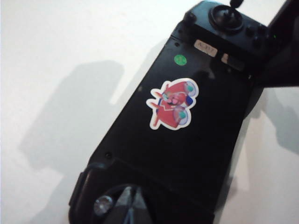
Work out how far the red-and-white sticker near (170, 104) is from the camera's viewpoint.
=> 150mm.
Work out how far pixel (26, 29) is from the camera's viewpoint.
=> 174mm.
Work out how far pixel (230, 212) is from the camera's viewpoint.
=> 164mm.
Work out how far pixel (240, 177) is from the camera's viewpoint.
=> 177mm.
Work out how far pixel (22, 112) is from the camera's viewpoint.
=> 150mm.
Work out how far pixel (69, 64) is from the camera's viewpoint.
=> 173mm.
